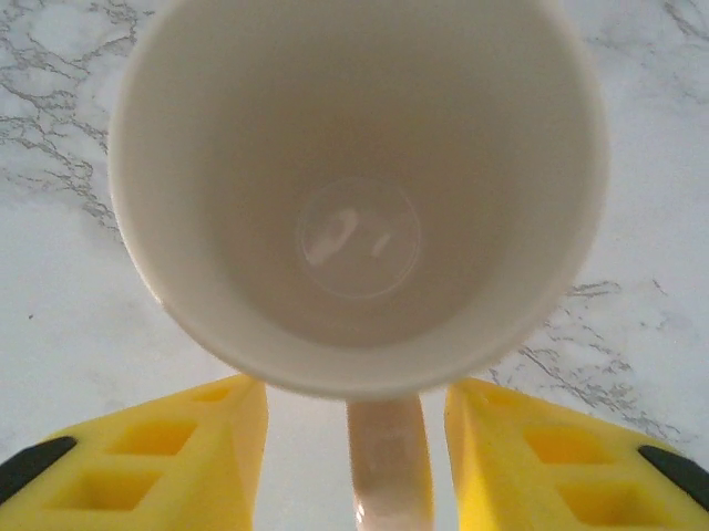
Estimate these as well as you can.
Question: Which has more distance from the camera: pixel (20,112) or the pale cream-pink mug located at (360,188)?
Answer: pixel (20,112)

Question: Who is nearer to the camera, pixel (139,116) or pixel (679,423)?
Answer: pixel (139,116)

Question: Depth estimate for pixel (75,63), please. [inches] Just the number.
Answer: 7.2

Question: Which one's nearer, pixel (657,232) or pixel (566,434)?
Answer: pixel (566,434)

Question: How far from the camera would you say pixel (542,448) is? [inches] Just the number.
Answer: 2.8

Question: How long would a straight line from pixel (657,232) to the pale cream-pink mug located at (360,188) be? [inches] Just the number.
Answer: 4.9

